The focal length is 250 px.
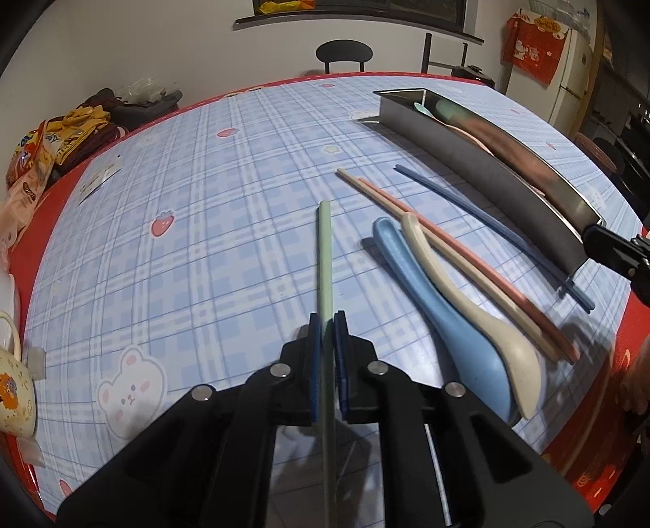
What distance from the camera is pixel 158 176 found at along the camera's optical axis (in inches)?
8.95

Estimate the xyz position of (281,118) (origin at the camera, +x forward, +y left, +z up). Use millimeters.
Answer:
(286, 57, 186)

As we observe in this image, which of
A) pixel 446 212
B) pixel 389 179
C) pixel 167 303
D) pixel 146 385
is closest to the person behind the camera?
pixel 146 385

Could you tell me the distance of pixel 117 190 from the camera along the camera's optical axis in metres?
0.225

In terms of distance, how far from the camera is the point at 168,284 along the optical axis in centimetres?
14.8

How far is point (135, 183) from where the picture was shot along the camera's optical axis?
8.94 inches

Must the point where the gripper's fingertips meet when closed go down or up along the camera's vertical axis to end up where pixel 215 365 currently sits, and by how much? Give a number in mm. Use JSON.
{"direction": "down", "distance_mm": 22}

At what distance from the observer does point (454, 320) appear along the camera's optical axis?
0.119 m

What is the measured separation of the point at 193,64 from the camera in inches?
28.73

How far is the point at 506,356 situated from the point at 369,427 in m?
0.076

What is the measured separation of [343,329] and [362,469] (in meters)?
0.072

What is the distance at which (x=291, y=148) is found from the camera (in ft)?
0.774

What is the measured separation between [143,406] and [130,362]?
0.102ft

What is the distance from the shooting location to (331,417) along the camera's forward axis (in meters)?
0.103

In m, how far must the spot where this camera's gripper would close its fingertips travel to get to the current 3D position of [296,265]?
0.043

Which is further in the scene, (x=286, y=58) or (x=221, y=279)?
(x=286, y=58)

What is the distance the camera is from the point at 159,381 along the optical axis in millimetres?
110

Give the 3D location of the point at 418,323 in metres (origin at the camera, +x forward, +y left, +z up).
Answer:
(0.130, -0.052, -0.035)

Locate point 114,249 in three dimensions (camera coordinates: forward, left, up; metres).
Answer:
(0.168, 0.191, 0.010)

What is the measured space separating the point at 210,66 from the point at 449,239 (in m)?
1.211

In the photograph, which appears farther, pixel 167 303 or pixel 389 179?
pixel 389 179

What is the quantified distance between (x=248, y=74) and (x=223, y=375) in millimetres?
1242

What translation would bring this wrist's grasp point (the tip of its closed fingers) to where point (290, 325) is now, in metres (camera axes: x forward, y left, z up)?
(0.001, 0.019, 0.000)

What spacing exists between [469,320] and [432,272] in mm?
36

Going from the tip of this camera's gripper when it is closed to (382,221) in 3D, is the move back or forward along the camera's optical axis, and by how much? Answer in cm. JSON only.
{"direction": "forward", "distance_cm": 1.9}

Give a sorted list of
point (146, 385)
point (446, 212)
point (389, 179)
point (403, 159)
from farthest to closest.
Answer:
point (403, 159) > point (389, 179) > point (446, 212) > point (146, 385)

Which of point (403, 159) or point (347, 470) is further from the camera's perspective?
point (403, 159)
